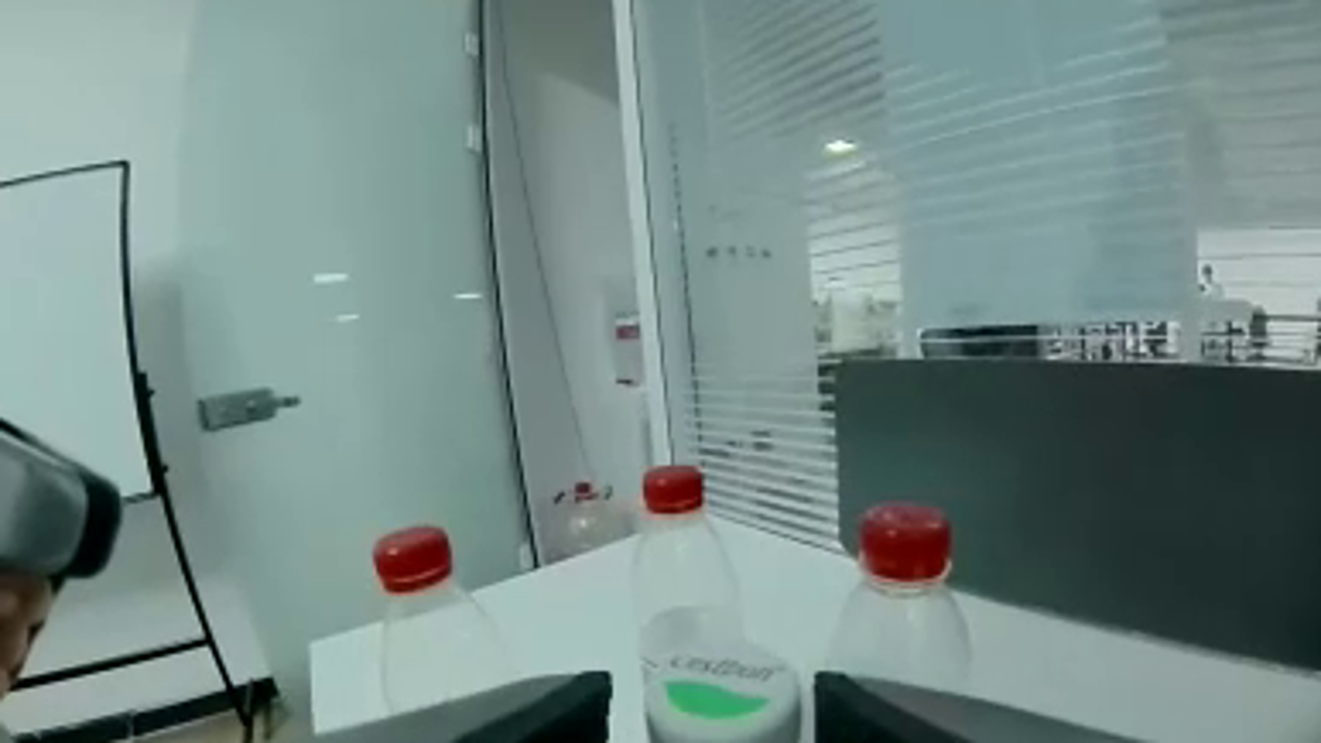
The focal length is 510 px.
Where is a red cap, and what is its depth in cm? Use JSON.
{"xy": [905, 539], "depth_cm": 17.1}
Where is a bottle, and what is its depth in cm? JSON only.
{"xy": [905, 631], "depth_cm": 17.0}
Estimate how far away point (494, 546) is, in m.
1.614
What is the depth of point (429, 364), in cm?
143.9
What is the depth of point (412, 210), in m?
1.362
